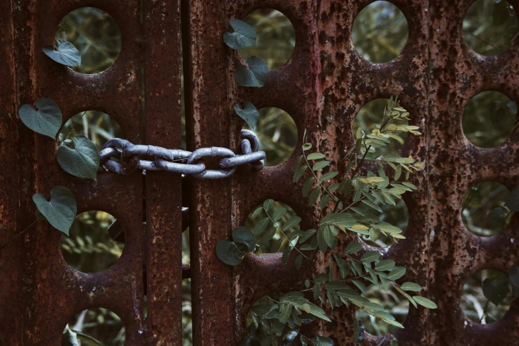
Estimate how far from the lens the heart-shaped leaf near 57,208 is. Reply in plain English.
Answer: Close to 27.2 inches.
Estimate how far from the lens the metal chain is. Reply in plain English.
Answer: Close to 27.6 inches.
Estimate how far from the lens point 38,114 is. Reply in plain English.
Answer: Close to 27.2 inches.
Estimate how far from the lens point 246,280 is. Reply in plain English.
Answer: Close to 30.1 inches.
Estimate how far from the lens point 349,12 is. Reply in plain English.
Answer: Close to 30.5 inches.
Estimate how far from the lens point 170,41 is. Reply in plain English.
Answer: Close to 28.7 inches.
How far is it from point 349,12 over to the heart-shaped leaf near 57,208? Reply in plain English.
Answer: Roughly 14.9 inches in a straight line.
